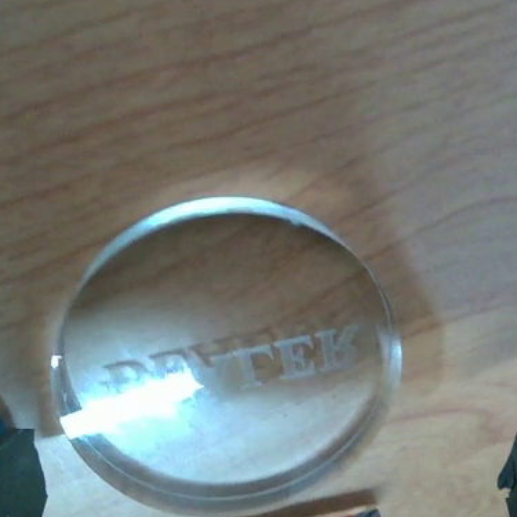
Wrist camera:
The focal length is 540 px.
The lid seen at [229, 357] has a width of 6.5 cm.
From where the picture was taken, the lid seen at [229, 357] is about 10.3 cm away.
